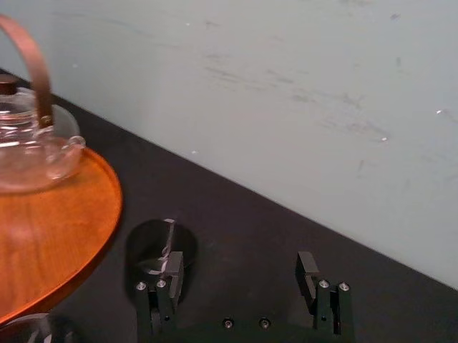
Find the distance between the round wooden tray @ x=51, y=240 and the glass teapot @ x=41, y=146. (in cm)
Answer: ~10.9 cm.
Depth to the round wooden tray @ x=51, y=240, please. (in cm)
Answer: ~29.1 cm.
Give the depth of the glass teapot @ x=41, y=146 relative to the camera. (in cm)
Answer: ~31.8 cm.
